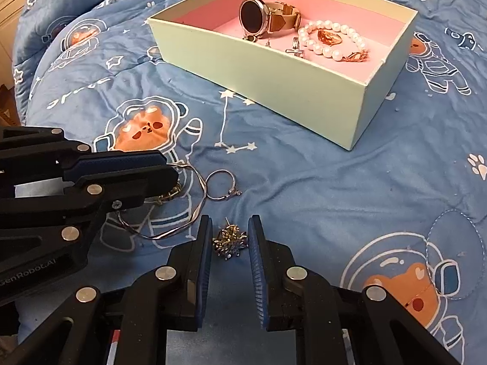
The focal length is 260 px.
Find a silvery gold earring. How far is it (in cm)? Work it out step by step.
Pixel: (228, 242)
Opposite edges: (217, 233), (241, 249)
Span in pixels = sqrt((241 - 217)^2 + (249 - 233)^2) = 29 px
Actual span: about 1.4 cm
Distance from the camera = focal length * actual span / span in pixels = 260 * 1.4 / 29 = 12.6 cm
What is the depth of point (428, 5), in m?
0.229
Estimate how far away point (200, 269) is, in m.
0.082
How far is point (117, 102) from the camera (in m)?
0.211
